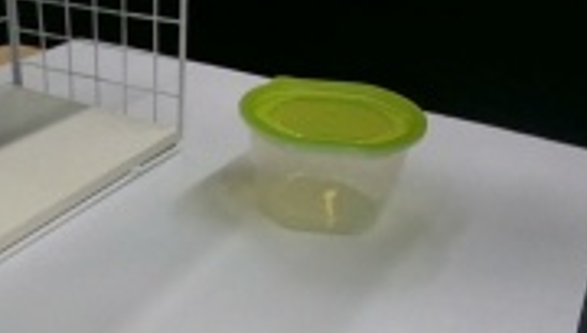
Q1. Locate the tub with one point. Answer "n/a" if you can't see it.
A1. column 331, row 151

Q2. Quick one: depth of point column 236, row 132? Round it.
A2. 54 cm

